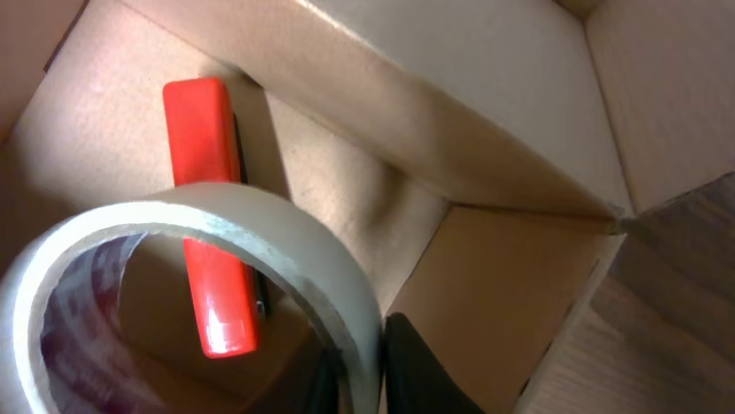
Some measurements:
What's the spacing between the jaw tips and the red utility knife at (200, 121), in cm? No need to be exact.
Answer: 10 centimeters.
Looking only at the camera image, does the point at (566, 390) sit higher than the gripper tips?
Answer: No.
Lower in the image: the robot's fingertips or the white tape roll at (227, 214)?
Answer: In the image, the robot's fingertips appear lower than the white tape roll at (227, 214).
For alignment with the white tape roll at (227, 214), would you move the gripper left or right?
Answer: For the white tape roll at (227, 214), it's left.
